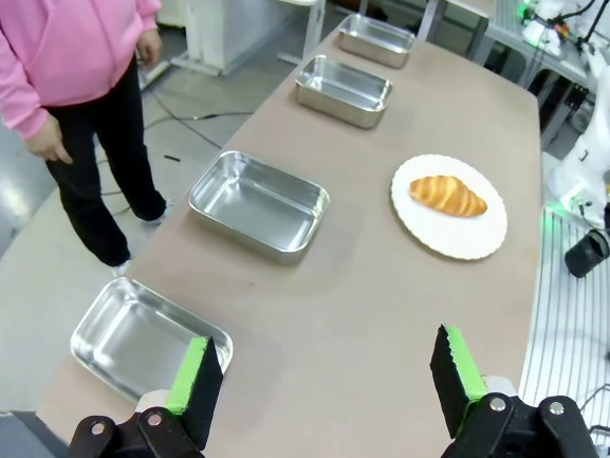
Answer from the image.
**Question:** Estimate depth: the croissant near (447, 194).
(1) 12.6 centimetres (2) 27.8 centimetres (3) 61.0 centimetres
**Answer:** 3

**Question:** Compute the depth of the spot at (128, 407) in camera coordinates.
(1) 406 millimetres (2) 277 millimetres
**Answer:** 1

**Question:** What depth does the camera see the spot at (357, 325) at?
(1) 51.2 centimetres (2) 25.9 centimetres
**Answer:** 1

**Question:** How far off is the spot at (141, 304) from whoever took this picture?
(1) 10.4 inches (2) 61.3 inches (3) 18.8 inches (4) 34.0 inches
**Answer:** 3

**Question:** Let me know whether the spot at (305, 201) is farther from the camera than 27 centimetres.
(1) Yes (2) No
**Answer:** 1

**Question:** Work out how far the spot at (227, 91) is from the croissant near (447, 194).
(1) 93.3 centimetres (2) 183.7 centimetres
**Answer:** 2

